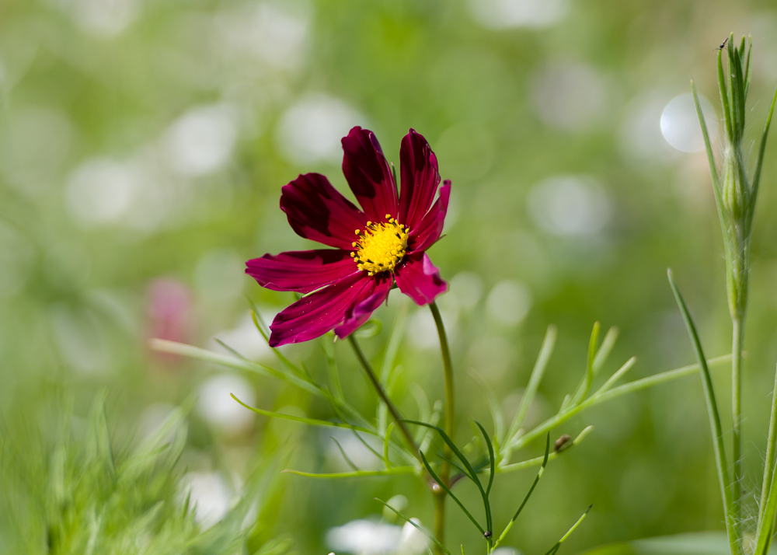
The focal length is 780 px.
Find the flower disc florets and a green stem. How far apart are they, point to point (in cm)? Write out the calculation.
Flower disc florets: at (380, 246), depth ≈ 20.1 cm
Green stem: at (447, 426), depth ≈ 18.8 cm
Difference across the image ≈ 4.7 cm
Depth difference = 20.1 - 18.8 = 1.3 cm
Distance = √(difference across the image² + depth difference²) = √(4.7² + 1.3²) = 4.9 cm
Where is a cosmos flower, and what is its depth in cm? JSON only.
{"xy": [357, 240], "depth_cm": 21.8}
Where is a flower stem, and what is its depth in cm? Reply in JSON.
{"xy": [737, 417], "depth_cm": 17.7}
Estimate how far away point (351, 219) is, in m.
0.218
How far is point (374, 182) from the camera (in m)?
0.208
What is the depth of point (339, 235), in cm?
21.8
